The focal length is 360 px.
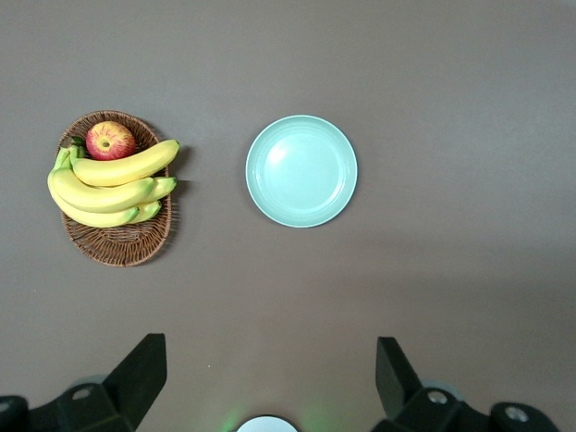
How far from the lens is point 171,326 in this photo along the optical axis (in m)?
0.71

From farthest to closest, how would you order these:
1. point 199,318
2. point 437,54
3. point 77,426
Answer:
1. point 199,318
2. point 437,54
3. point 77,426

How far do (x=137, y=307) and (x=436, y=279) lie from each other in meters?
0.59

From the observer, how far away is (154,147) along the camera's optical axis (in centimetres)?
60.2

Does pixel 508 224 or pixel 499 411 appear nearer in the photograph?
pixel 499 411

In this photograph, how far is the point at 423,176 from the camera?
0.66 metres

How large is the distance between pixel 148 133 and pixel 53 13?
27.5 cm

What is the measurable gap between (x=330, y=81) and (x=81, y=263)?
1.917 feet

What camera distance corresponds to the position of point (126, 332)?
71.4 cm

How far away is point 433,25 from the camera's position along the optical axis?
62.5 cm

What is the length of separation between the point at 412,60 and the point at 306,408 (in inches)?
27.46

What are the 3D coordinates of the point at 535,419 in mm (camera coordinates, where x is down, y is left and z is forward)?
(53, -65, 91)

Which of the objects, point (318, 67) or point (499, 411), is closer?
point (499, 411)

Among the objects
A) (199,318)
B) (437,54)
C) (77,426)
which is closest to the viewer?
(77,426)

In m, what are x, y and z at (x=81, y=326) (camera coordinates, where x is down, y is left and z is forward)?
(0.220, 0.412, 0.715)

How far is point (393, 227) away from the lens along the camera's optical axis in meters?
0.67

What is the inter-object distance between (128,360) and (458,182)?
0.66 m

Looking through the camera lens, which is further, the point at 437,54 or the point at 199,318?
the point at 199,318

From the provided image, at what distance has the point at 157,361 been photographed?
143mm

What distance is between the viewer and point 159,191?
613mm

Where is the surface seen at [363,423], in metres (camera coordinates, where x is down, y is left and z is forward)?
(0.424, -0.155, 0.718)

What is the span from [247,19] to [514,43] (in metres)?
0.47

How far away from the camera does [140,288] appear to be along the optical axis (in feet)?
2.30
